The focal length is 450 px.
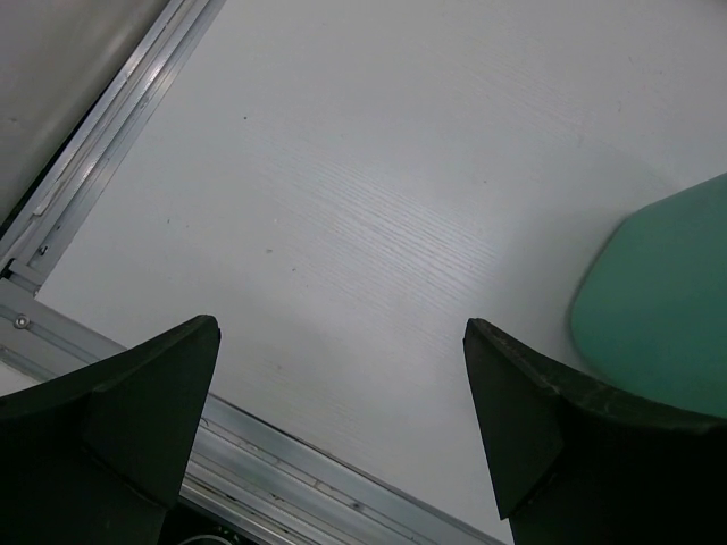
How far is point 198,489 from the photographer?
0.39 metres

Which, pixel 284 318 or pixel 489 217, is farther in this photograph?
pixel 489 217

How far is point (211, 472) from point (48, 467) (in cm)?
36.2

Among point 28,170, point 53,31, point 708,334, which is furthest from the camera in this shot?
point 28,170

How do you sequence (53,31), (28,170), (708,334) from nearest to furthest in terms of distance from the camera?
(708,334)
(53,31)
(28,170)

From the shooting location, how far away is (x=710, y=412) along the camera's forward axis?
10.39 inches

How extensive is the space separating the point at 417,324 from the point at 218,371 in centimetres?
18.3

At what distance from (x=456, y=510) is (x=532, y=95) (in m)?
0.41

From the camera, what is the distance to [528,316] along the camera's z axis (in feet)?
1.39

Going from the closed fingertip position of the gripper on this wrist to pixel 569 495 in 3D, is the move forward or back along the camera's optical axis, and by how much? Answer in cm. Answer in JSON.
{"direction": "back", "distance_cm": 7.3}

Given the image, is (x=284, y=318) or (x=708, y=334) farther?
(x=284, y=318)

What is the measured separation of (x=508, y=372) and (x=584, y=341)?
1.147ft

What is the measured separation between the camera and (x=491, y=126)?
1.446 ft

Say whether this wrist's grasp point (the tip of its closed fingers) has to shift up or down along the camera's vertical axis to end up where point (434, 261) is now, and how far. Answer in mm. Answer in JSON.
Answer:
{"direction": "up", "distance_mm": 31}

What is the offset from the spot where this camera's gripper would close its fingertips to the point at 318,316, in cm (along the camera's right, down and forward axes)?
(-2.7, 1.9, 25.4)

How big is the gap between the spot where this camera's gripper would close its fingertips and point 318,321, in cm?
25.7

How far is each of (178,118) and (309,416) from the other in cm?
29.6

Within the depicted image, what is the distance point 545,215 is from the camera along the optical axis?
437mm

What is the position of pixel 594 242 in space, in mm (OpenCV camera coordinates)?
(238, -34, 440)

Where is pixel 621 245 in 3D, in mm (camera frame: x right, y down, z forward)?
(246, -29, 408)

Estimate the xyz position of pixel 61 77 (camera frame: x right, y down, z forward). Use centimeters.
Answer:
(-26.3, -17.9, 39.6)

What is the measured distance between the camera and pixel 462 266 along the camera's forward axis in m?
0.42

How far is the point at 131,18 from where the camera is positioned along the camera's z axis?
0.42 meters

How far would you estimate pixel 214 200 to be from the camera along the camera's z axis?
0.41m

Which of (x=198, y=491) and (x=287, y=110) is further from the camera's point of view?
(x=287, y=110)

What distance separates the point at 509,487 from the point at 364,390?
29.8 cm

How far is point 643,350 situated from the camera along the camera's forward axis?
12.82 inches
